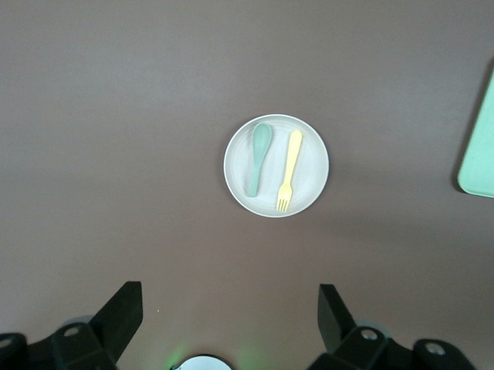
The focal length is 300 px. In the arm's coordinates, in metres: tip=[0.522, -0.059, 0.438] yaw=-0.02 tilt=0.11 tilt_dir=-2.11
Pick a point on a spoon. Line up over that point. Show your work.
Spoon: at (261, 136)
Spot straight below the gripper: (256, 179)
Offset right in the image: about 0.012 m
Offset up in the image: about 0.083 m
Image right, in the arm's axes = (cos(yaw), sin(yaw)) = (cos(-0.02), sin(-0.02)) = (1.000, -0.020)
Image up, in the arm's axes = (-sin(yaw), cos(yaw)) = (0.020, 1.000)
Move = offset right * image right + offset up * image up = 0.012 * (1.000, -0.020) + 0.083 * (0.020, 1.000) = (0.014, 0.083) m
Goal = tip + move = (0.522, -0.059) + (0.014, 0.083) = (0.536, 0.024) m
Distance to move = sqrt(0.014^2 + 0.083^2) = 0.084 m
Lined up before the move (within 0.02 m)? 0.084 >= 0.02, so no
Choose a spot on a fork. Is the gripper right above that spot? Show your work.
Fork: at (285, 190)
Spot straight below the gripper: (256, 179)
Offset right in the image: about 0.059 m
Offset up in the image: about -0.024 m
Image right, in the arm's axes = (cos(yaw), sin(yaw)) = (cos(-0.02), sin(-0.02)) = (1.000, -0.020)
Image up, in the arm's axes = (-sin(yaw), cos(yaw)) = (0.020, 1.000)
Move = offset right * image right + offset up * image up = 0.059 * (1.000, -0.020) + (-0.024) * (0.020, 1.000) = (0.059, -0.025) m
Goal = tip + move = (0.522, -0.059) + (0.059, -0.025) = (0.581, -0.084) m
Distance to move = sqrt(0.059^2 + (-0.025)^2) = 0.064 m
Lined up (within 0.02 m)? 0.064 >= 0.02, so no
